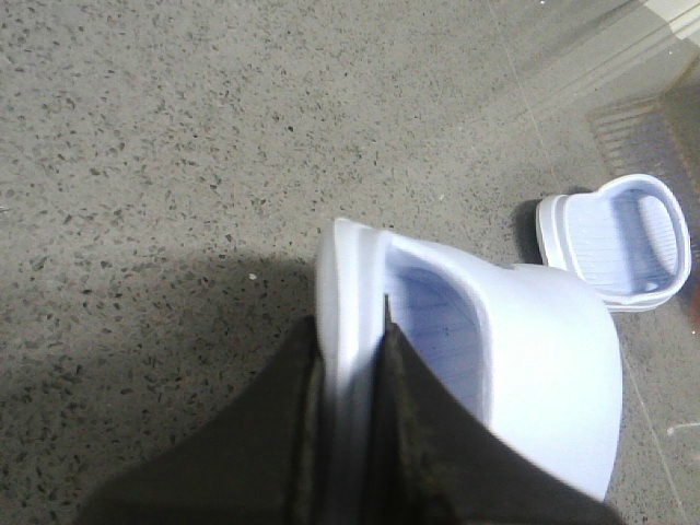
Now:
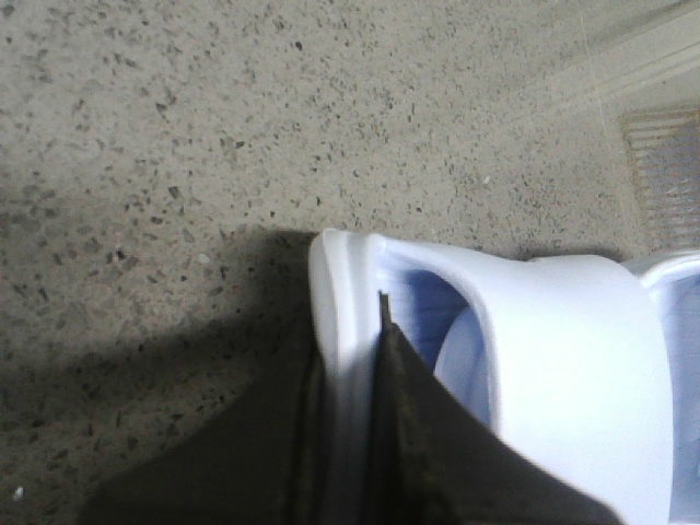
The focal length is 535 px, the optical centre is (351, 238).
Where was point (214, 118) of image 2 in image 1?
[245, 187]
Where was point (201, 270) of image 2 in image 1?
[252, 284]
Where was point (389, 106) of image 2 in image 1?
[359, 157]
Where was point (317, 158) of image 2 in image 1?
[314, 201]
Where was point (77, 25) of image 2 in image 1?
[158, 146]
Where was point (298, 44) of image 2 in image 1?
[289, 128]
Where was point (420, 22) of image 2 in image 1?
[373, 91]
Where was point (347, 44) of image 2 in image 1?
[323, 120]
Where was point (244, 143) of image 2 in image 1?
[265, 200]
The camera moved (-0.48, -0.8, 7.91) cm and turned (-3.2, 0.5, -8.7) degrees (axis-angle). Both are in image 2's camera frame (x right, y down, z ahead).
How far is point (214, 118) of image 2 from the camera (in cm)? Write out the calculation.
Match in image 1: (245, 187)
Lens distortion: small
With the camera's turn undone = (245, 187) rotated by (3.2, -0.5, 8.7) degrees = (251, 141)
Shift in x = 251 - 214 = 37 px
Pixels from centre = 251 - 351 = -100 px
Depth = (focal length * move right - pixels from centre * move ahead) / shift = (535 * (-0.48) - (-100) * 7.91) / 37 = (-256.8 - (-791)) / 37 = 534.2 / 37 = 14.4 cm
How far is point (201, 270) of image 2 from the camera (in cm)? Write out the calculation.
Match in image 1: (252, 284)
Lens distortion: small
With the camera's turn undone = (252, 284) rotated by (3.2, -0.5, 8.7) degrees = (244, 238)
Shift in x = 244 - 201 = 43 px
Pixels from centre = 244 - 351 = -107 px
Depth = (focal length * move right - pixels from centre * move ahead) / shift = (535 * (-0.48) - (-107) * 7.91) / 43 = (-256.8 - (-846.37)) / 43 = 589.57 / 43 = 13.7 cm
